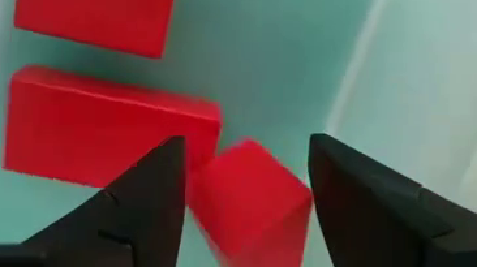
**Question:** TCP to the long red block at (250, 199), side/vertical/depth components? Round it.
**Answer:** left by 0cm, down by 1cm and back by 1cm

